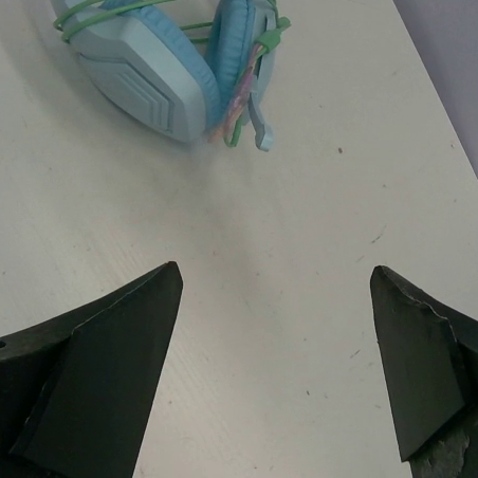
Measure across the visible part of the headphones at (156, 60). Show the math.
Physical size ≈ 14.7 cm
Endpoints: (78, 60), (273, 60)
Size in pixels = 273 - 78 = 195 px
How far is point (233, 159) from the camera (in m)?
0.410
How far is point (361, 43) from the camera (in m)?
0.532
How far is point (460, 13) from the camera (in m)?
0.532
